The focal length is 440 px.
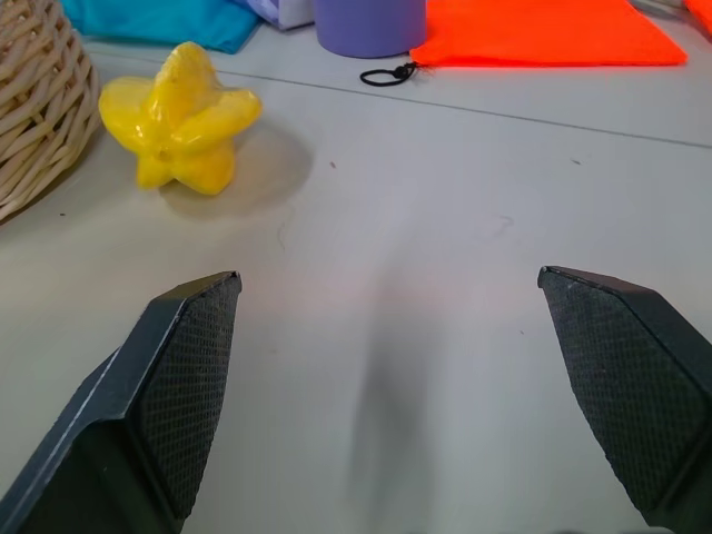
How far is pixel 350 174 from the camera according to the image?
0.232 meters

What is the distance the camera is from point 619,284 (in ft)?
0.264

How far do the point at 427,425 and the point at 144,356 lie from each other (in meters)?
0.100

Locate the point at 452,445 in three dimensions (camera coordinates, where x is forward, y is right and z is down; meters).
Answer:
(0.134, 0.031, 0.055)

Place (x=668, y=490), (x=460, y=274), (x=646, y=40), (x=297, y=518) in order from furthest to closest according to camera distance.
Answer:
1. (x=646, y=40)
2. (x=460, y=274)
3. (x=297, y=518)
4. (x=668, y=490)

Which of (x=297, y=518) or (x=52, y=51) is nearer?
(x=297, y=518)

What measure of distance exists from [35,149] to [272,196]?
113 millimetres

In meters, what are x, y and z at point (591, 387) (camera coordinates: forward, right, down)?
(0.082, 0.045, 0.023)

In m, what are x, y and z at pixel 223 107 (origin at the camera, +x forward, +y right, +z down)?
(0.199, -0.058, -0.072)

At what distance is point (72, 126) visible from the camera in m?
0.224

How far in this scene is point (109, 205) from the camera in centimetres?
22.0

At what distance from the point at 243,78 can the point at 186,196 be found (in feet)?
0.450

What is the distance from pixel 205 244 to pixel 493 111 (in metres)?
0.194

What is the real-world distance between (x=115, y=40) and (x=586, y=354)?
1.366 feet

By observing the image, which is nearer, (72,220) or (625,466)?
(625,466)

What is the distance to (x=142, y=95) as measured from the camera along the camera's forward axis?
0.195 m

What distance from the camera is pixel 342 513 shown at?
0.122 m

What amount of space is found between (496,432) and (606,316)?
0.072 metres

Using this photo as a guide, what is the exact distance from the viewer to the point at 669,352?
0.063m

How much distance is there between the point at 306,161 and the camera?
0.789ft

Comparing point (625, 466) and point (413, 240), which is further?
point (413, 240)

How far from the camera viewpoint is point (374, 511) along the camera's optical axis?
122 millimetres

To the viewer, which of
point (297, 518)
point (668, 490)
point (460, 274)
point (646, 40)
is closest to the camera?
point (668, 490)
